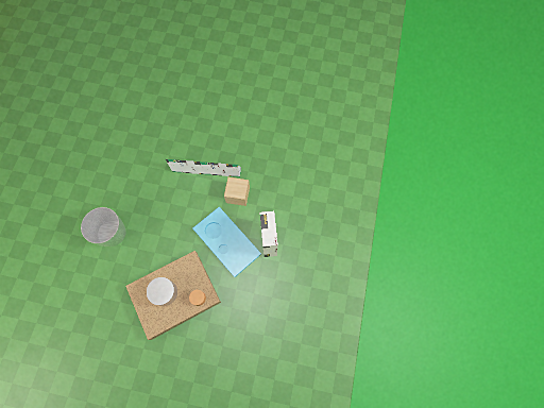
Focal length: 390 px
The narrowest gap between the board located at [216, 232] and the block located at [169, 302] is 1.0 in.
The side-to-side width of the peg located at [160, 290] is 2.1 in.
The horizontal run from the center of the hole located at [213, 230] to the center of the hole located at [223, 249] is 1.9 in.
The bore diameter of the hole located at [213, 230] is 1.5 in.
